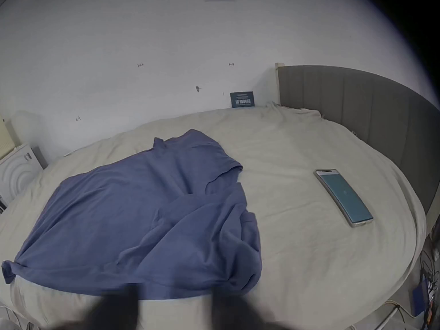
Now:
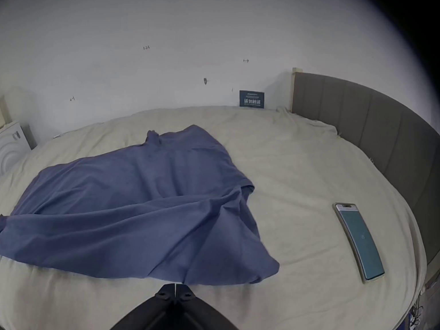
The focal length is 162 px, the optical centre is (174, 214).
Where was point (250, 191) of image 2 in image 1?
[239, 170]
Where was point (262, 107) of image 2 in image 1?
[252, 105]
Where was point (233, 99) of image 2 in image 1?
[225, 102]
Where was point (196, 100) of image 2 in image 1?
[191, 107]
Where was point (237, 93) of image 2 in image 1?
[228, 96]
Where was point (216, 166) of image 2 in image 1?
[212, 157]
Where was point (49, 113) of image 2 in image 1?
[56, 134]
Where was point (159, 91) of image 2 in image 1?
[157, 103]
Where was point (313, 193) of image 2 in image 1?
[294, 166]
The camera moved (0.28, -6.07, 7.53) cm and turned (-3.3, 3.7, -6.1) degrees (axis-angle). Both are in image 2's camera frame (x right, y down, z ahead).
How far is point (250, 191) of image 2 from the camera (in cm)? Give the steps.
Same point in image 1: (239, 170)
Lens distortion: too large to triangulate
Depth ≈ 26.1 cm
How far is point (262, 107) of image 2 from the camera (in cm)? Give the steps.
Same point in image 1: (252, 105)
Lens distortion: too large to triangulate
Depth ≈ 84.3 cm
